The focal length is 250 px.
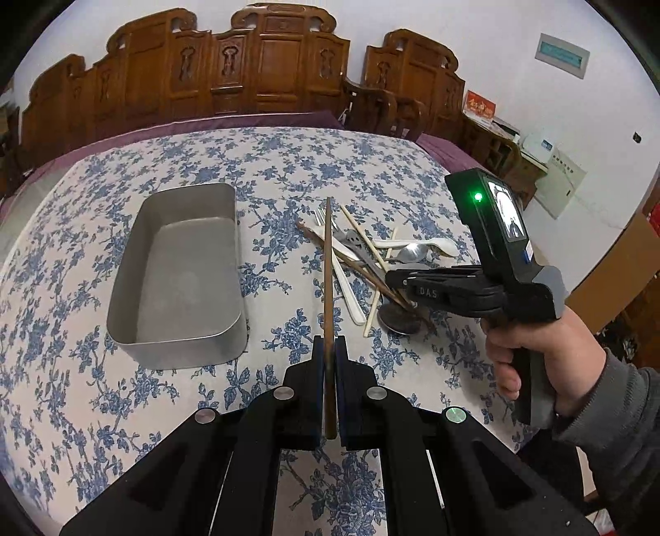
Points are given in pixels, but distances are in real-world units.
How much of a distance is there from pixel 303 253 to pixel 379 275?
0.09 metres

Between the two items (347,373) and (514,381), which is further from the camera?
(514,381)

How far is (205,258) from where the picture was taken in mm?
268

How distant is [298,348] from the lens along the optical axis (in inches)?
8.91

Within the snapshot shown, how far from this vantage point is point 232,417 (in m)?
0.07

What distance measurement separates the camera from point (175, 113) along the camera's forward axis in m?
0.87

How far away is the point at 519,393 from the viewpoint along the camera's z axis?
15.0cm

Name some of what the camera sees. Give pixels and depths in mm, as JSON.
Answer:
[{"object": "rectangular grey metal tray", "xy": [123, 313], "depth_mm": 175}]

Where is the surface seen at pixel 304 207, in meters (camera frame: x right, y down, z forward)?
(-0.037, -0.107, 0.360)

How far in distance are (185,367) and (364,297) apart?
195mm

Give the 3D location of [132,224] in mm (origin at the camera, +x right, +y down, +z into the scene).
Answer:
(-290, -82, 283)

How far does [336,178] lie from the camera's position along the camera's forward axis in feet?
1.44

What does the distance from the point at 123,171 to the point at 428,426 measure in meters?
0.63

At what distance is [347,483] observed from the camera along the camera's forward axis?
0.15m

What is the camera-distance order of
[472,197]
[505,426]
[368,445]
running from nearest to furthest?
[368,445] → [472,197] → [505,426]

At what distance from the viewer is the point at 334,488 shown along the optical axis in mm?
150

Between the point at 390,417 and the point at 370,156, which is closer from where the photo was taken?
the point at 390,417

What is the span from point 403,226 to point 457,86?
1535mm
